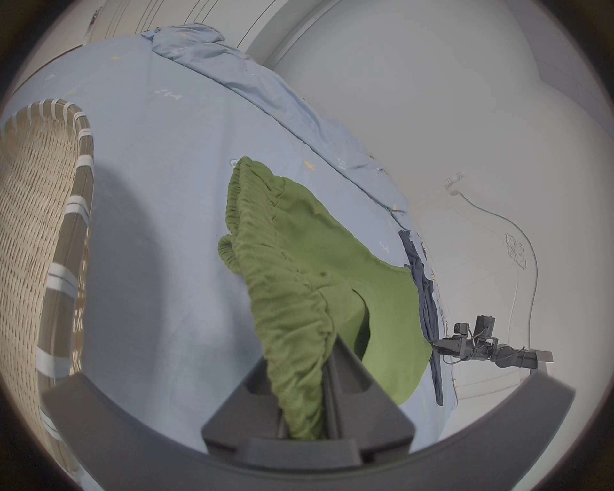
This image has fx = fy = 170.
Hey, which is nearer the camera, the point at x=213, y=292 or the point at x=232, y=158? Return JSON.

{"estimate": "point at x=213, y=292"}

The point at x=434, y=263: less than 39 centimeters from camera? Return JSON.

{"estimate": false}

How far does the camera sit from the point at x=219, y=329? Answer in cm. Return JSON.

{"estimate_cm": 11.6}

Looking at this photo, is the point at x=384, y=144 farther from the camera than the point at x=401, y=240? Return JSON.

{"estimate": true}

